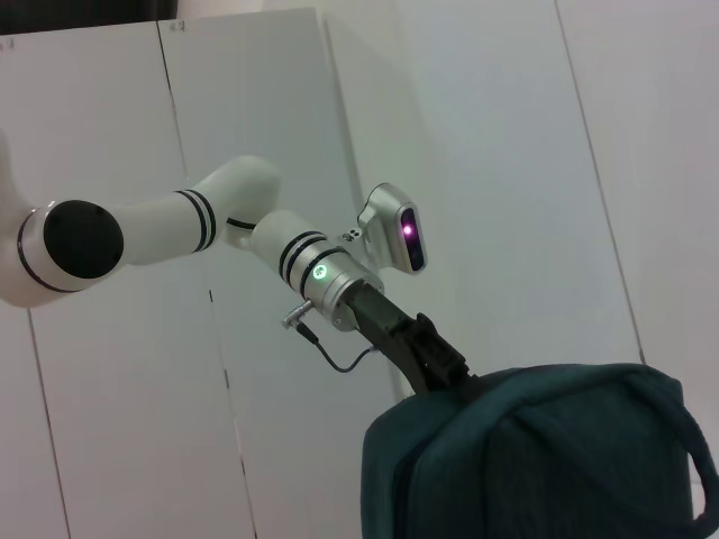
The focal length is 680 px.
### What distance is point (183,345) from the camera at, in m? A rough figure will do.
1.47 metres

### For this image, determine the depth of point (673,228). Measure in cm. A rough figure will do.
70 centimetres

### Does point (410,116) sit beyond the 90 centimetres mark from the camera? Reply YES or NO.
YES

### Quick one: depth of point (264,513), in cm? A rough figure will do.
145 centimetres

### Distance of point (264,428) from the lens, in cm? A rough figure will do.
147 centimetres

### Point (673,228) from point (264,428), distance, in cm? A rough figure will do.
101 centimetres

